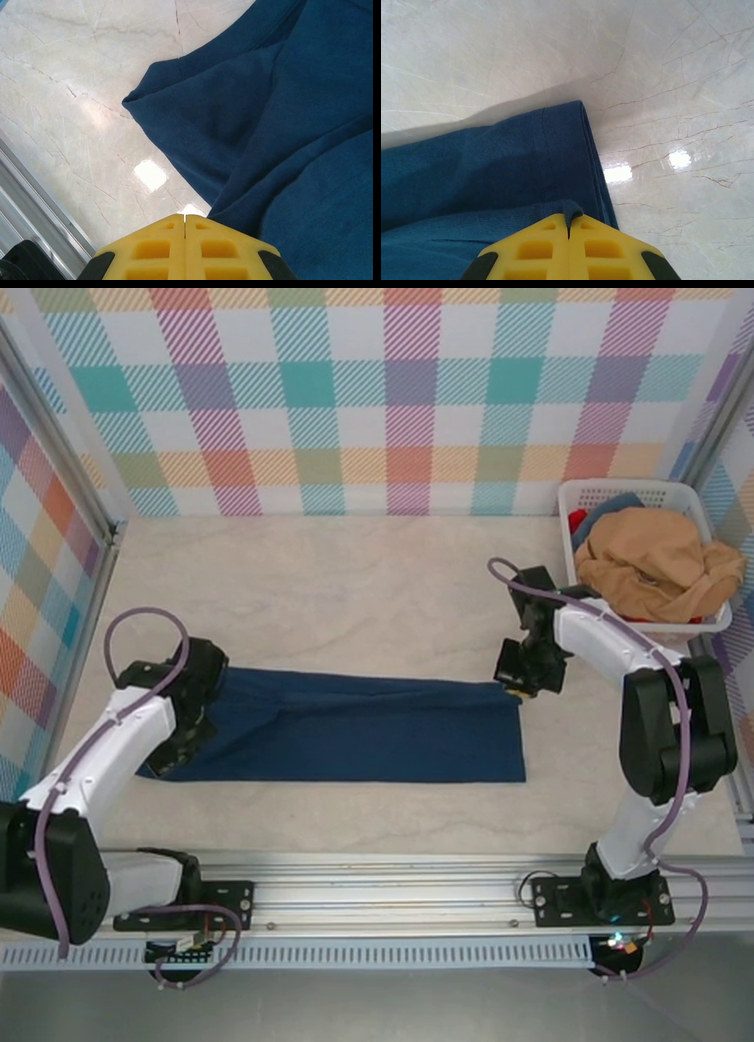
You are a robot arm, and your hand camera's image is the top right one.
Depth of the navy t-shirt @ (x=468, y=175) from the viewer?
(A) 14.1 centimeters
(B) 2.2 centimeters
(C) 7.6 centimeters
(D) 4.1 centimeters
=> A
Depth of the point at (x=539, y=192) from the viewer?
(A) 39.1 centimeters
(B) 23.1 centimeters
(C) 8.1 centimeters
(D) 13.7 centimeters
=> D
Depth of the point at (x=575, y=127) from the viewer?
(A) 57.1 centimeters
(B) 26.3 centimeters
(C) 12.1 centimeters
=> C
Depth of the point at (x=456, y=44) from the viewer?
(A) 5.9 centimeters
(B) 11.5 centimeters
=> B
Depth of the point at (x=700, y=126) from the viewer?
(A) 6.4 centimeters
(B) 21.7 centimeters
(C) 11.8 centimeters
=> C
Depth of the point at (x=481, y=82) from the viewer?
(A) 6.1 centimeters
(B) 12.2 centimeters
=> B
